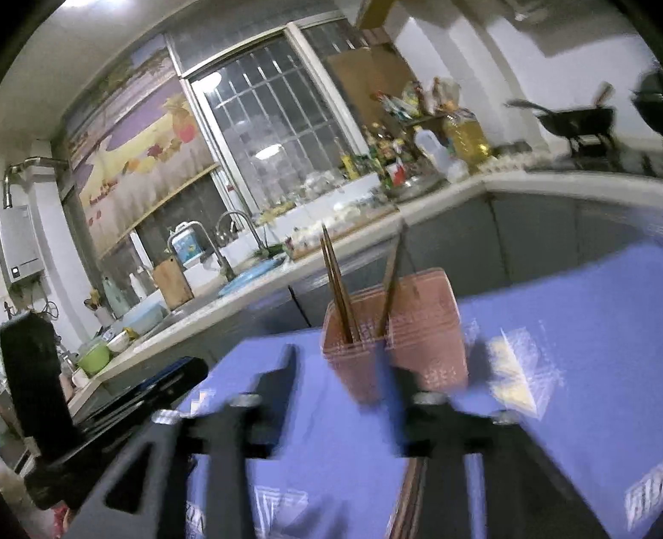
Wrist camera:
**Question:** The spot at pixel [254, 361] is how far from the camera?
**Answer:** 58.0 centimeters

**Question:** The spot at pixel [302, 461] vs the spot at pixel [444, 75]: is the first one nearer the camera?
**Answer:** Yep

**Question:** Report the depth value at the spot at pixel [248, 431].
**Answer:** 6.2 centimeters

